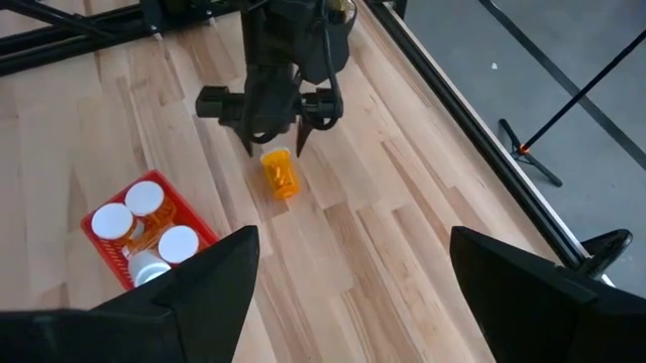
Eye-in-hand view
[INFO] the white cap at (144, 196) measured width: 4.3cm.
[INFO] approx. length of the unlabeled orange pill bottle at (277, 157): 7.3cm.
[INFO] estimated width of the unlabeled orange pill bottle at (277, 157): 4.1cm.
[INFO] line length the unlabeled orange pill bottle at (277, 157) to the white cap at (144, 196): 17.7cm.
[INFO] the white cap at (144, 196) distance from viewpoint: 37.5cm.
